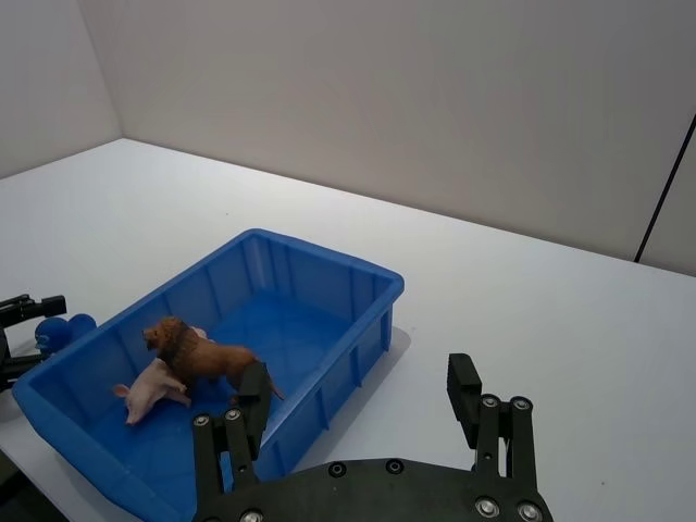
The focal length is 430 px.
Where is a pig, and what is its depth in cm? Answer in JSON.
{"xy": [145, 393], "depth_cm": 32.5}
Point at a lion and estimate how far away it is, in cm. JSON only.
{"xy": [202, 356], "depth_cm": 32.3}
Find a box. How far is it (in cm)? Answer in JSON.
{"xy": [325, 261], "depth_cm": 39.1}
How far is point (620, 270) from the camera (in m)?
0.46
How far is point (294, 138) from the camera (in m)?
0.65
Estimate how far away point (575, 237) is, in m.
0.50
